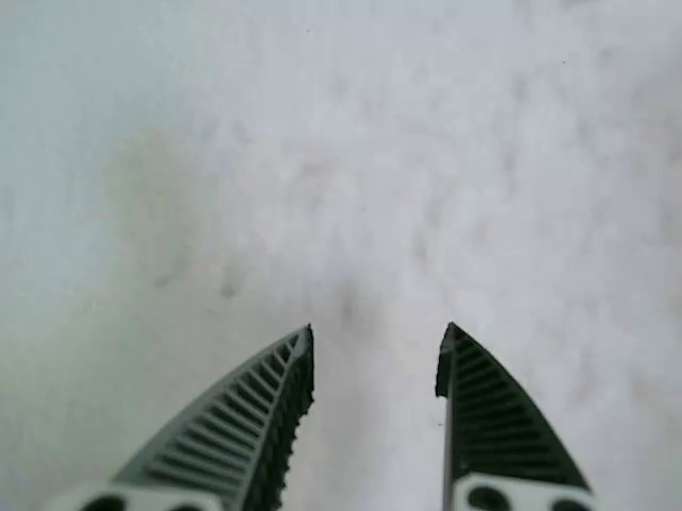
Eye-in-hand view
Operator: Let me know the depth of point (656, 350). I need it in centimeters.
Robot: Relative to the camera, point (656, 350) sits at a depth of 13.1 cm.
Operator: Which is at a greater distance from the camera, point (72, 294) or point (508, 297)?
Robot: Of point (72, 294) and point (508, 297), the one with the larger depth is point (72, 294).
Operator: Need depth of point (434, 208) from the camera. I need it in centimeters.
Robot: Point (434, 208) lies at roughly 14.4 cm from the camera.
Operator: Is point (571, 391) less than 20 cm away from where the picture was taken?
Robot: Yes
